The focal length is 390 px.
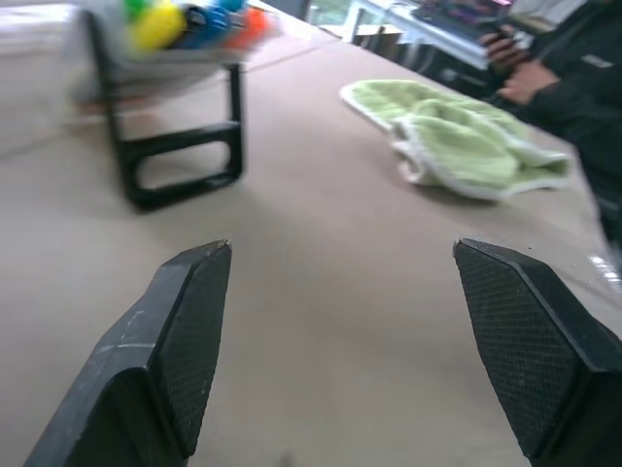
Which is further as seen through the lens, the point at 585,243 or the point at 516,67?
the point at 516,67

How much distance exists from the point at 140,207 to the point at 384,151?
226 millimetres

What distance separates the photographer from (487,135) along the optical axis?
0.393 meters

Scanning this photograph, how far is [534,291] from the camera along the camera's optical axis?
0.229 ft

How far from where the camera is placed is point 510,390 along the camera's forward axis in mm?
76

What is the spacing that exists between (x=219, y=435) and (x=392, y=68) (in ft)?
1.900

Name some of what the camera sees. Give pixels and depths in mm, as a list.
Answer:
- holder (174, 145): 215 mm
- person (553, 68): 854 mm

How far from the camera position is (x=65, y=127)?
0.249 meters

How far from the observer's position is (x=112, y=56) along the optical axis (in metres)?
0.175

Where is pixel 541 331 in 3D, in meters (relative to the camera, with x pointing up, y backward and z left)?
(-0.017, -0.066, -0.040)

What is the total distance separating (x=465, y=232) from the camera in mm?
293

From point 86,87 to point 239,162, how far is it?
0.094 meters

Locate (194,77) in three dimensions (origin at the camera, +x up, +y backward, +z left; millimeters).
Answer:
(90, -216, 66)

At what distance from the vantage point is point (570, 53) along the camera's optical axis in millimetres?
839

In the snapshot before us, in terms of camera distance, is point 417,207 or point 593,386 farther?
point 417,207

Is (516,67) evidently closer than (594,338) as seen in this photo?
No

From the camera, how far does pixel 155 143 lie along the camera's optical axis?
0.683 feet

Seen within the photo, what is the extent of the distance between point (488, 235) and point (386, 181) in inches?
3.57
